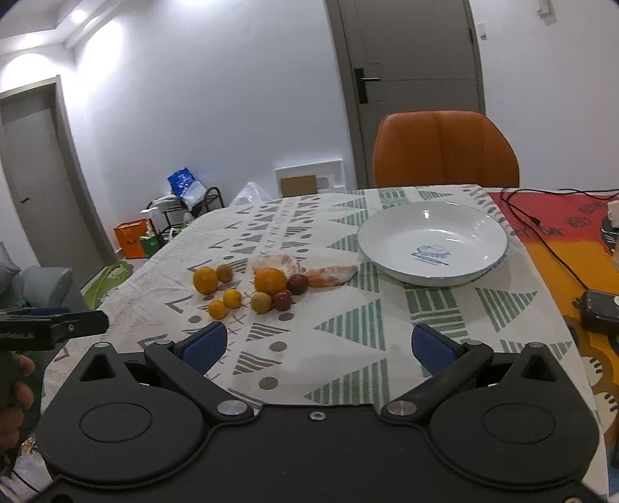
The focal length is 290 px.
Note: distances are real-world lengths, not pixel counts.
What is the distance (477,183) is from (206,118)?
5.776 feet

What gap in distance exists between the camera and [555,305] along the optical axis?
0.762ft

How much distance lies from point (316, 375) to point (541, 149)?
129.1cm

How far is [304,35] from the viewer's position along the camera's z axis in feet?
4.529

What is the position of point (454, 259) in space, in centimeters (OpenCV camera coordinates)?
(18.0, 0.5, 35.2)

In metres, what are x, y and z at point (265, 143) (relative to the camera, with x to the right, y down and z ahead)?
(-0.345, -0.743, 1.797)

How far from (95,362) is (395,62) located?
6.050ft

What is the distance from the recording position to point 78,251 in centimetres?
201.9

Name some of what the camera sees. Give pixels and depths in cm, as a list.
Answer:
- empty white plate [432,242]: 39.7 cm
- orange [271,281]: 34.4 cm

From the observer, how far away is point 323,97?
1.585 meters

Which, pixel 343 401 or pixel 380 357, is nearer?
pixel 343 401

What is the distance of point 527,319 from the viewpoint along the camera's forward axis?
0.240 m

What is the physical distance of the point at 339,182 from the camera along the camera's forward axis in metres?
1.830

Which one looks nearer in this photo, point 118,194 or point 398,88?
point 398,88

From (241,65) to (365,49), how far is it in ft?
2.594

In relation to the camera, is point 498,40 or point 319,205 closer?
point 319,205

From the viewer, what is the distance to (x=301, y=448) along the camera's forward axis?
4.5cm

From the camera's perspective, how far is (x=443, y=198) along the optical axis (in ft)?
1.740
